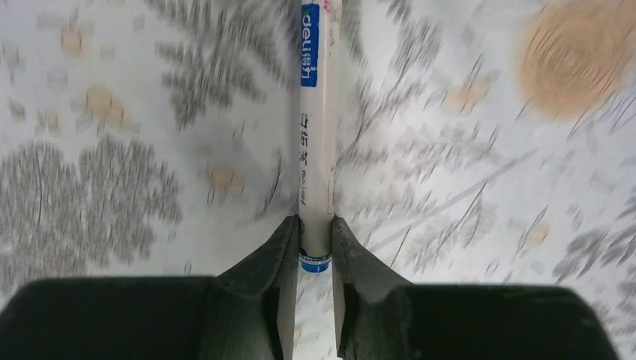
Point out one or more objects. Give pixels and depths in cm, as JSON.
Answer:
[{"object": "white marker", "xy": [316, 135], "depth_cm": 12.3}]

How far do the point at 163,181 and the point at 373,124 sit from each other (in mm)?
98

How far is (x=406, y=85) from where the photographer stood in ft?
0.43

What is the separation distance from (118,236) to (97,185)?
0.03 meters

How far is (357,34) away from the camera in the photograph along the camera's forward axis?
0.412ft

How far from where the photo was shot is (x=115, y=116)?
138 mm

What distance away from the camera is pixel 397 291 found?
3.4cm

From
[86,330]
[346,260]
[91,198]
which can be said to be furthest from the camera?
[91,198]

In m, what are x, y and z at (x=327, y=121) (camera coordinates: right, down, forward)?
(0.003, -0.023, 0.121)

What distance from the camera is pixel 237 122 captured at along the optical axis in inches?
5.44

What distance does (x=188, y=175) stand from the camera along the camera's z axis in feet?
0.48

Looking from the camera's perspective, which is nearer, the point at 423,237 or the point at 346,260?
the point at 346,260

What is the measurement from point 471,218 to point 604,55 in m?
0.08

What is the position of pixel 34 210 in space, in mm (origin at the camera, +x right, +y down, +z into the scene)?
(-138, 13, 154)

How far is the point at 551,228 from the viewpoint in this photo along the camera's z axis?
150 millimetres

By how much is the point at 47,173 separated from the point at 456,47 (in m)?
0.19

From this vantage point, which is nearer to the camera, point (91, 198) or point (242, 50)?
point (242, 50)

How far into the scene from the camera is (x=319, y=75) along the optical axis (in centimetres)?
11.5
